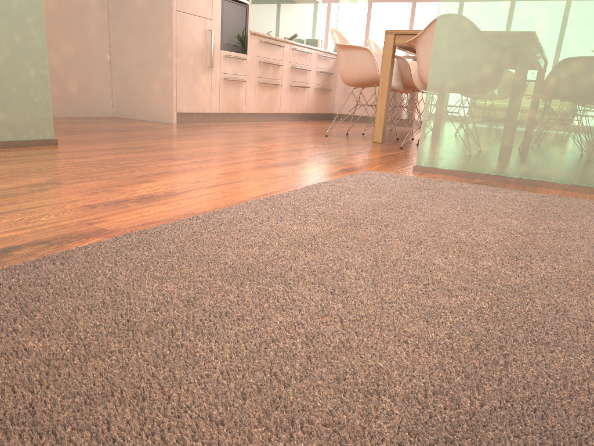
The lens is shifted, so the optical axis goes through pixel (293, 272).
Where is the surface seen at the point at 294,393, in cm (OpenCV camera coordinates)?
(0, 13, 53)

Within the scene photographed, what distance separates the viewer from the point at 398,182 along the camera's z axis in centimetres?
199

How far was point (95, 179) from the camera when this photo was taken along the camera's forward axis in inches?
68.0

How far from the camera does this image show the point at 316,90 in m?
6.78

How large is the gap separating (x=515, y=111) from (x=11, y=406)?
232cm

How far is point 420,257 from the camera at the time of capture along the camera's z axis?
40.6 inches

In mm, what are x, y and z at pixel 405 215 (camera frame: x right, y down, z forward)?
(308, -157, 1410)

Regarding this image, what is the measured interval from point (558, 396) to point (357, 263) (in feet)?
1.53

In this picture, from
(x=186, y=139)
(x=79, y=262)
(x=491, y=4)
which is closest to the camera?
(x=79, y=262)

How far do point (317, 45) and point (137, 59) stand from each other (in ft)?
12.4

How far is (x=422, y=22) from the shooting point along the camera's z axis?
36.9 feet

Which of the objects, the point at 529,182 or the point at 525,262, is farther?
the point at 529,182

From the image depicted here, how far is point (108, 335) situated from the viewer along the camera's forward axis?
62 centimetres

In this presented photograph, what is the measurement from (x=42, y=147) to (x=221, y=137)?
54.6 inches

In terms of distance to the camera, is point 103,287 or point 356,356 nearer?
point 356,356

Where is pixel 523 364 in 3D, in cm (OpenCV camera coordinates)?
(28, 11, 62)

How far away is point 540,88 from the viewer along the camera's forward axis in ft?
7.18

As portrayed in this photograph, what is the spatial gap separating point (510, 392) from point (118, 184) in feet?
4.65

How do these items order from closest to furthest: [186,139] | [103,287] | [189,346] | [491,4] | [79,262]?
1. [189,346]
2. [103,287]
3. [79,262]
4. [491,4]
5. [186,139]

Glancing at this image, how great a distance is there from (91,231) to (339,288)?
61 cm

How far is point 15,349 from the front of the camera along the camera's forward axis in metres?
0.58

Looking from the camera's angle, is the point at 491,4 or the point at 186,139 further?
the point at 186,139

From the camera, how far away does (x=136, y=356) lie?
579mm
